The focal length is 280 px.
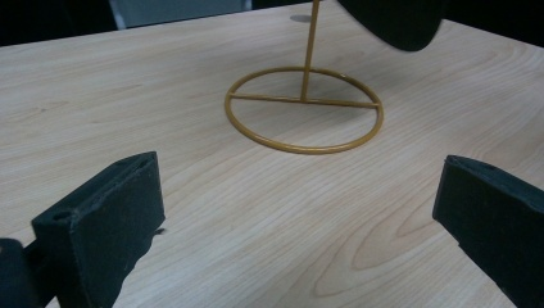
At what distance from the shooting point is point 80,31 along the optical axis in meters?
1.390

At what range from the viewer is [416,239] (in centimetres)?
17.4

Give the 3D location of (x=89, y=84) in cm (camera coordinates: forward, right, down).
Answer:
(30.9, -20.4, -7.9)

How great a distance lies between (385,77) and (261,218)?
0.840ft

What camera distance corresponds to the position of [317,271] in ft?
0.514

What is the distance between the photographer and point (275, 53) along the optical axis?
15.28 inches

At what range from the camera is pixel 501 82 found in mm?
342

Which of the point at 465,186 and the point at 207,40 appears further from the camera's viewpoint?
the point at 207,40

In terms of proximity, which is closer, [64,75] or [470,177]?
[470,177]

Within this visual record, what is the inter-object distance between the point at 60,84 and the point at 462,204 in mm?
380

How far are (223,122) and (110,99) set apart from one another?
4.99 inches

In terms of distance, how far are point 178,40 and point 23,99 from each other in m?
0.210

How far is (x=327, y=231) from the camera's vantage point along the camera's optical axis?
0.176 meters

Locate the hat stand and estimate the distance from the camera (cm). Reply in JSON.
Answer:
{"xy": [302, 99], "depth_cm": 28.7}

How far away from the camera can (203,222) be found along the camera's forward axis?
0.179 meters

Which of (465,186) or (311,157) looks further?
(311,157)

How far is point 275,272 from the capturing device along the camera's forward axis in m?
0.156

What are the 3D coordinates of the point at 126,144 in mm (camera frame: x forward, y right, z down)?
(234, -123, -8)
